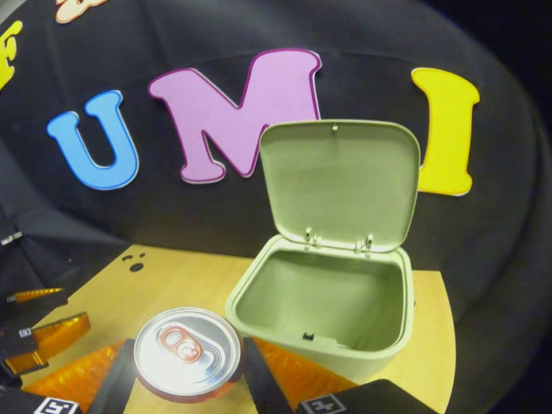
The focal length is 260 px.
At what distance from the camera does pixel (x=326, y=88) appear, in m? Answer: 0.401 meters
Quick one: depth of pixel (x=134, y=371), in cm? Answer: 9.4 centimeters
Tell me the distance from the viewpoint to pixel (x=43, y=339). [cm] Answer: 12.9 centimeters
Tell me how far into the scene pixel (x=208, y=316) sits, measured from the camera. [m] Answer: 0.123 meters
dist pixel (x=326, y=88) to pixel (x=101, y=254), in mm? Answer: 1043 millimeters
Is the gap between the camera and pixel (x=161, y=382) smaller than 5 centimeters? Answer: no
